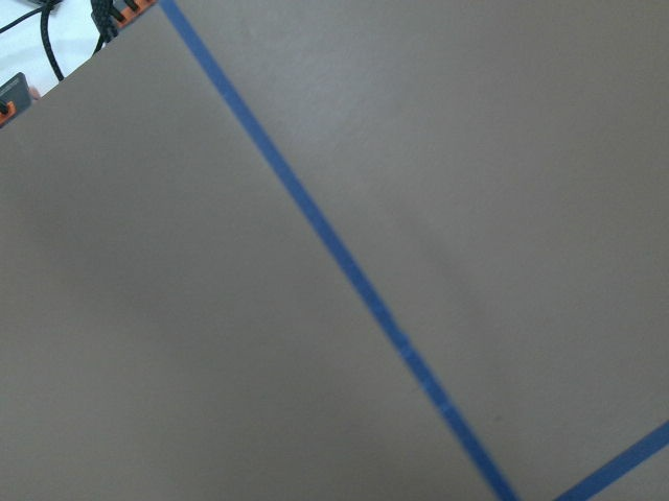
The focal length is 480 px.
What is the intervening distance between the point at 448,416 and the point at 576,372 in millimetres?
77

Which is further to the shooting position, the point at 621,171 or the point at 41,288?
the point at 41,288

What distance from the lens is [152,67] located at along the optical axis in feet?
1.090

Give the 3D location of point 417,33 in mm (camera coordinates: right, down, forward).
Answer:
(52, -138, 310)

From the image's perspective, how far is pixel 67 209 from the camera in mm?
330

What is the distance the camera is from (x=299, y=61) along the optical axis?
31.9cm

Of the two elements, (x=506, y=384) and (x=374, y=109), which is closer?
(x=506, y=384)

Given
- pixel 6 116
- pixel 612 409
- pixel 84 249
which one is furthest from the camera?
pixel 6 116

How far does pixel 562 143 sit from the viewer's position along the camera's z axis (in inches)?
11.49

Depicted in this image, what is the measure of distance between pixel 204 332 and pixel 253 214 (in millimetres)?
82

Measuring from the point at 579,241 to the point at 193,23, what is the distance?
0.288m

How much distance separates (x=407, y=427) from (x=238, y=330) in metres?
0.119

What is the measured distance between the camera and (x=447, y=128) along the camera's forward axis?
0.990ft

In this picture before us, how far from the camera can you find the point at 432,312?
0.957ft

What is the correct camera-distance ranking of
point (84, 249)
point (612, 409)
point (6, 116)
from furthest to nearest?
1. point (6, 116)
2. point (84, 249)
3. point (612, 409)

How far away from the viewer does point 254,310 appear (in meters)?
0.306

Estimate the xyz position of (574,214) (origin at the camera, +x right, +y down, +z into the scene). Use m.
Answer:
(0.142, -0.021, 0.287)

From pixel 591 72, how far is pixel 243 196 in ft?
0.751

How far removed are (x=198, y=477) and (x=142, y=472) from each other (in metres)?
0.036

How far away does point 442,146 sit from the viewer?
301 millimetres

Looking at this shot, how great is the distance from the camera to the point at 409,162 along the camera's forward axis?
0.993 feet

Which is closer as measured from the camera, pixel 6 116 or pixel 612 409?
pixel 612 409

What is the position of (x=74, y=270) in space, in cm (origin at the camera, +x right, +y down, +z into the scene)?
(-17.5, 1.5, 32.4)
